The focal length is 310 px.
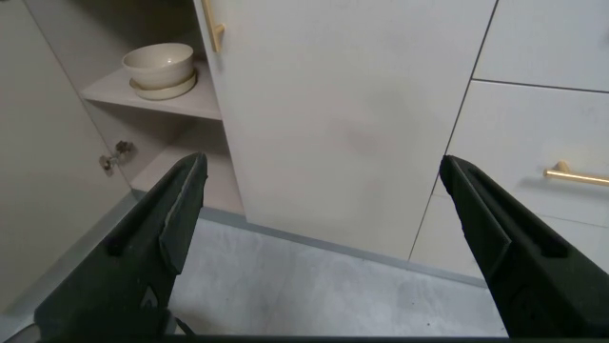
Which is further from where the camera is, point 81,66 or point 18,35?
point 81,66

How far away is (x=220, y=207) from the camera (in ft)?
2.760

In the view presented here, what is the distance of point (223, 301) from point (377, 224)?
430mm

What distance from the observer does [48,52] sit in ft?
2.133

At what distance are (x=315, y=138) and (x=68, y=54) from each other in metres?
0.590

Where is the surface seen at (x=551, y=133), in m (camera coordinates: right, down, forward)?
(0.354, -0.051, 0.440)

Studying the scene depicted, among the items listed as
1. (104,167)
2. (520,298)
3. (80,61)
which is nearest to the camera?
(520,298)

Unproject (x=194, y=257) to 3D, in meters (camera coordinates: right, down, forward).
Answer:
(-0.298, 0.244, 0.870)

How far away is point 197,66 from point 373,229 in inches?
22.73

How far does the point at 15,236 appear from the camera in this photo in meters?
0.664

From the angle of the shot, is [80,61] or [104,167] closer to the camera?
[80,61]

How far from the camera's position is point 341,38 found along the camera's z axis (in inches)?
17.07

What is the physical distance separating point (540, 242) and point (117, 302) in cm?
10.0

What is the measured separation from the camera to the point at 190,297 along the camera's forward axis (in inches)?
31.24

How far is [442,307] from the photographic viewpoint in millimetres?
731

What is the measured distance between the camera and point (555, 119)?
16.75 inches

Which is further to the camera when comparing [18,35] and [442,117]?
[18,35]

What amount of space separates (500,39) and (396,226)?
390 mm

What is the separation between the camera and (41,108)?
659 mm

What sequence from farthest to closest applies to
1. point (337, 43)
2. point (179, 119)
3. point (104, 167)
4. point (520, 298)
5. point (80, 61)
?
point (179, 119)
point (104, 167)
point (80, 61)
point (337, 43)
point (520, 298)

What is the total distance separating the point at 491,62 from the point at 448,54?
2.13 inches

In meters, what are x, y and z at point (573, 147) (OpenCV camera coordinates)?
(0.388, -0.032, 0.443)

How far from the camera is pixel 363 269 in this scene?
813 mm
